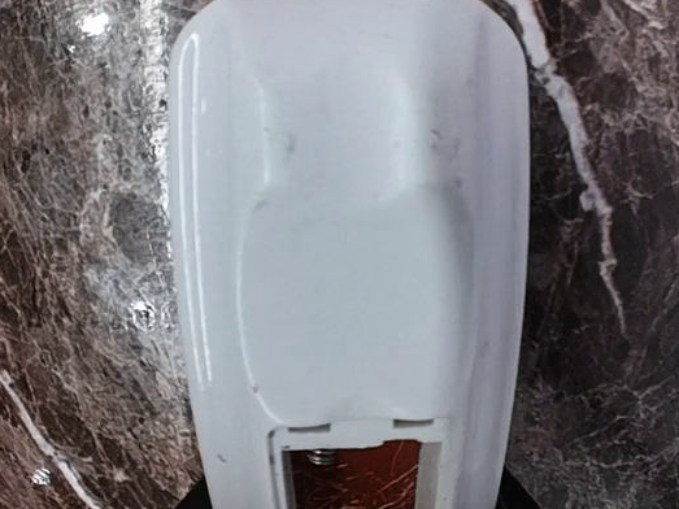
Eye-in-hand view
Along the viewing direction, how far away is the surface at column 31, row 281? 3.9 inches.
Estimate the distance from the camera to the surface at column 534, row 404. 4.0 inches.
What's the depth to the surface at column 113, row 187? 3.6 inches.
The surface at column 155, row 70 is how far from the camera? 3.4 inches.
